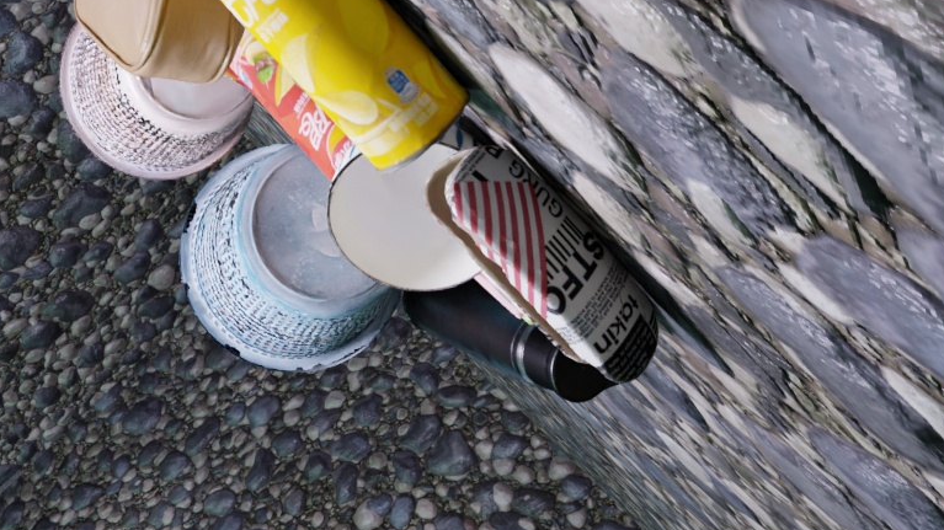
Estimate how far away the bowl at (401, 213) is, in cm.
74.0
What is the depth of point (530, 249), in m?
0.637
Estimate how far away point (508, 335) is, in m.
0.959
